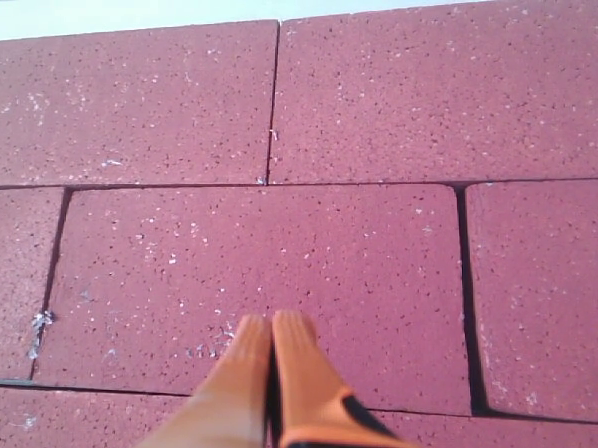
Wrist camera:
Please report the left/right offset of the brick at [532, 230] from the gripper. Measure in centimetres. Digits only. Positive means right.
+13.3
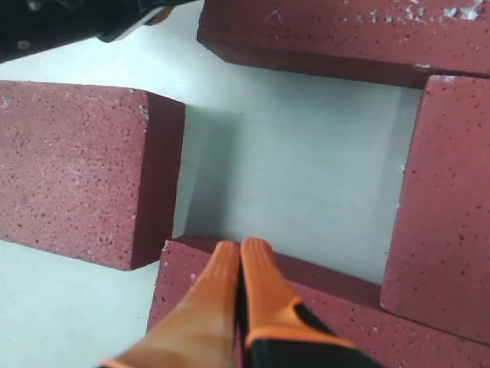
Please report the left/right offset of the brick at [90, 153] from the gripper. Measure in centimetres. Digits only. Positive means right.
-10.1
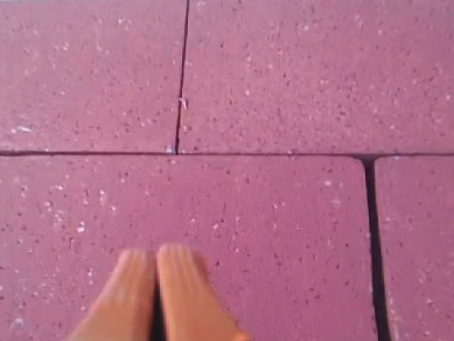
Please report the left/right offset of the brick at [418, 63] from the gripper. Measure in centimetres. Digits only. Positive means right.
+15.0
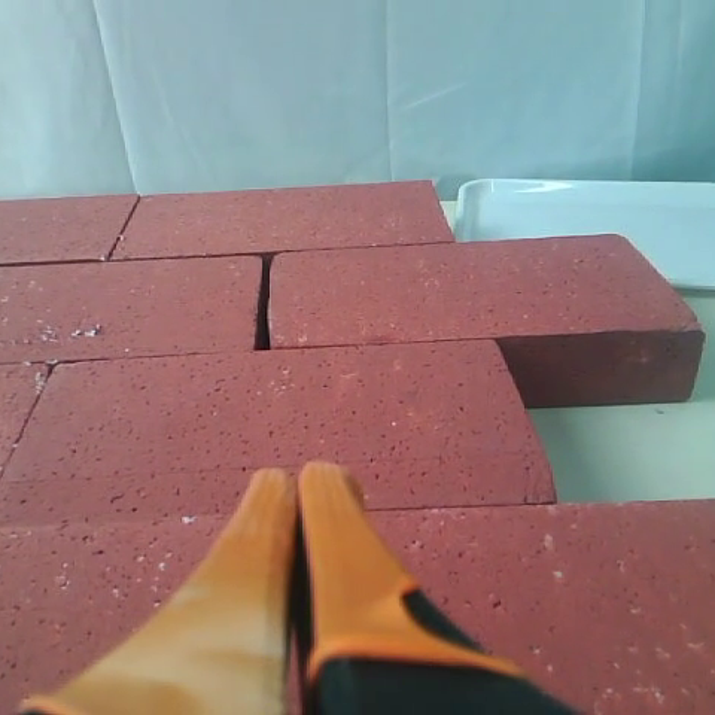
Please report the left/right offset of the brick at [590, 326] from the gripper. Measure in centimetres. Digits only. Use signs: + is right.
+15.8
